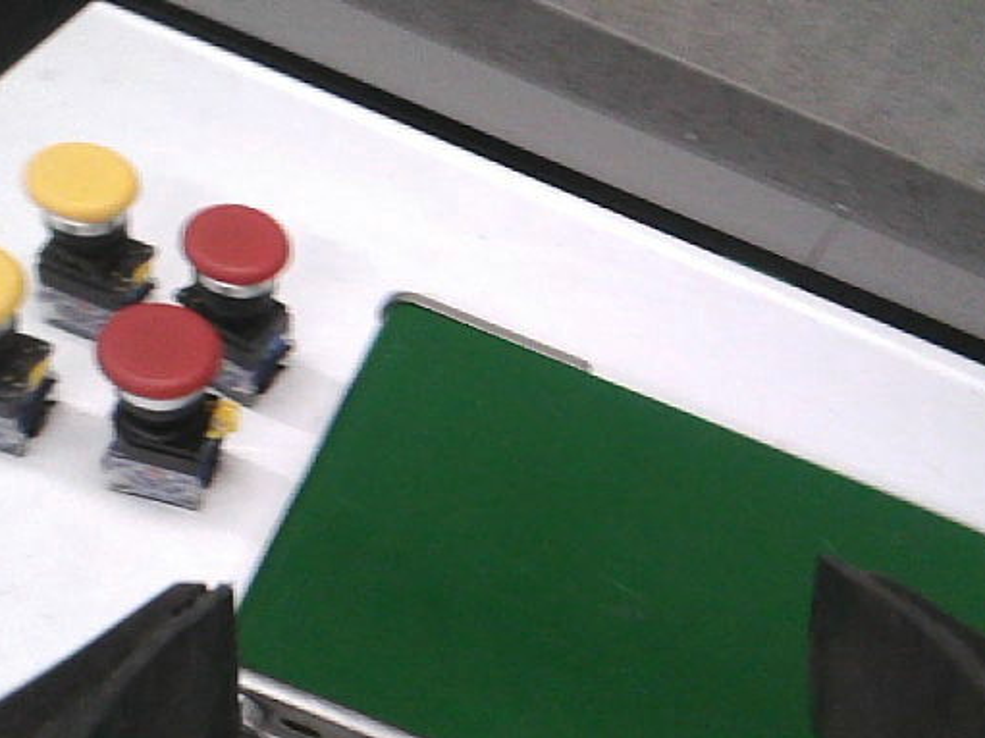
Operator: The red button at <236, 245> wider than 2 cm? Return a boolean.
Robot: True
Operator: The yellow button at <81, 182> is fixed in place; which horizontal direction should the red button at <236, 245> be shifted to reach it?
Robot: left
